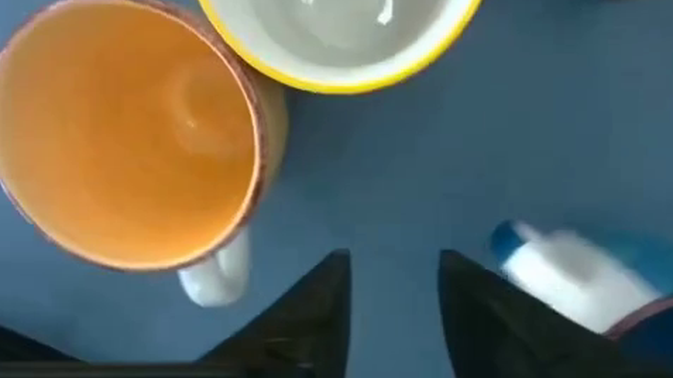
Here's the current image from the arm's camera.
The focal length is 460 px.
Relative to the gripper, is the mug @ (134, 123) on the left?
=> Yep.
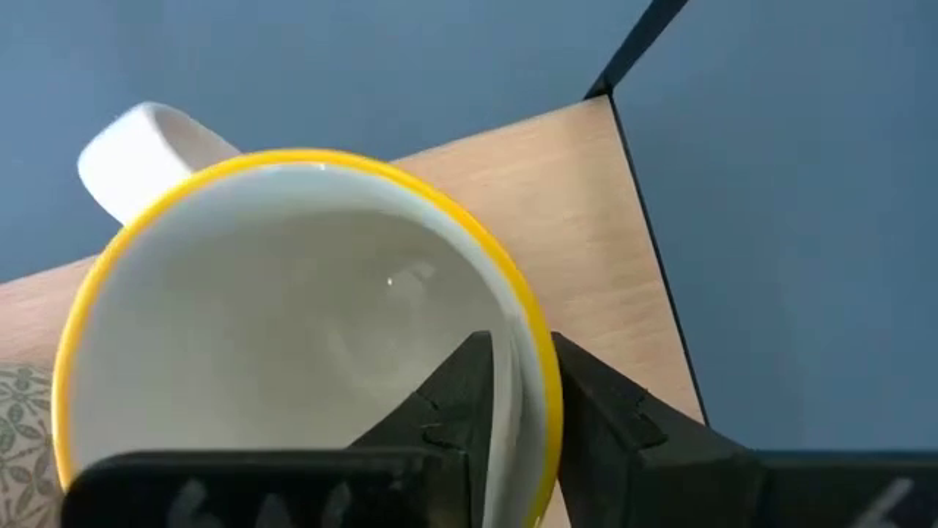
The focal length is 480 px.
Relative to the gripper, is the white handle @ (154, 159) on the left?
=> Yep.
